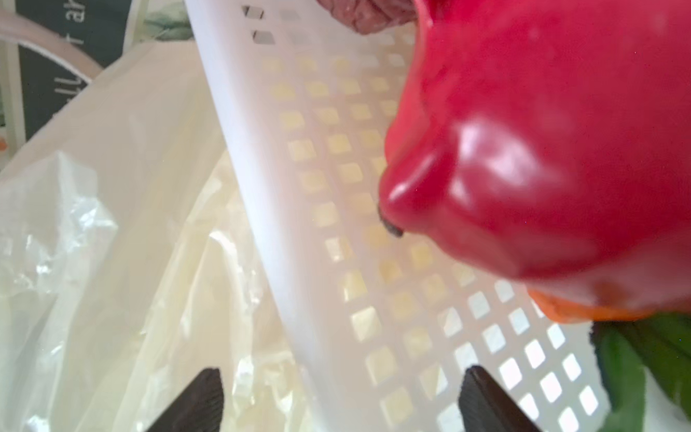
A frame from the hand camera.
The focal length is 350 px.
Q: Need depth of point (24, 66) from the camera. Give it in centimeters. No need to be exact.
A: 23 cm
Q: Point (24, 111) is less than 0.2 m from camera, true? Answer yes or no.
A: no
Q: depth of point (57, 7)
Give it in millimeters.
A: 211 mm
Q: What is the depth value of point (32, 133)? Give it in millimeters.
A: 259 mm
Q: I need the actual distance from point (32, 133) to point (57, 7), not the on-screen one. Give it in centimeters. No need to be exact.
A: 10 cm
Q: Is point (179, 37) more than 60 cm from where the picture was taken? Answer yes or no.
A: no
